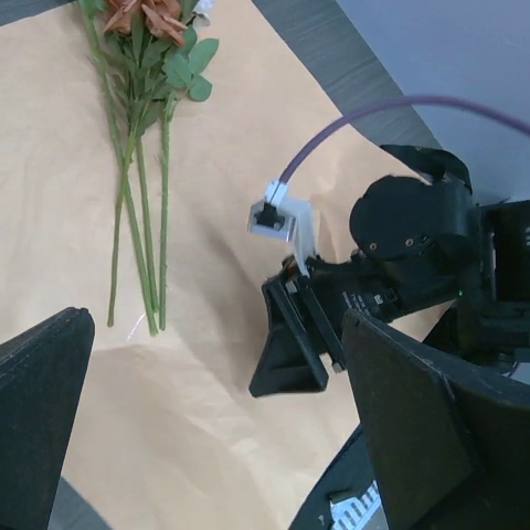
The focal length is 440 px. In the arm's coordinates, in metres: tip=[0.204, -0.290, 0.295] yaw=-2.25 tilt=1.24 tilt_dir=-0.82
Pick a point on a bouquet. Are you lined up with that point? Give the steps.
Bouquet: at (150, 55)
Where the gripper would land if lowered vertically: (110, 381)
Error right in the image ≈ 0.006 m
Error up in the image ≈ 0.311 m
Image right, in the arm's axes = (cos(yaw), sin(yaw)) = (cos(-2.25), sin(-2.25)) = (-0.628, -0.778)
Image up, in the arm's axes = (-sin(yaw), cos(yaw)) = (0.778, -0.628)
Move = error right × image right + error up × image up = 0.006 × (-0.628, -0.778) + 0.311 × (0.778, -0.628) = (0.238, -0.200) m
New position = tip + move = (0.204, -0.290) + (0.238, -0.200) = (0.442, -0.490) m
Length of the move = √(0.238² + (-0.200)²) = 0.311 m
Lined up (within 0.02 m)? 0.311 ≥ 0.02, so no
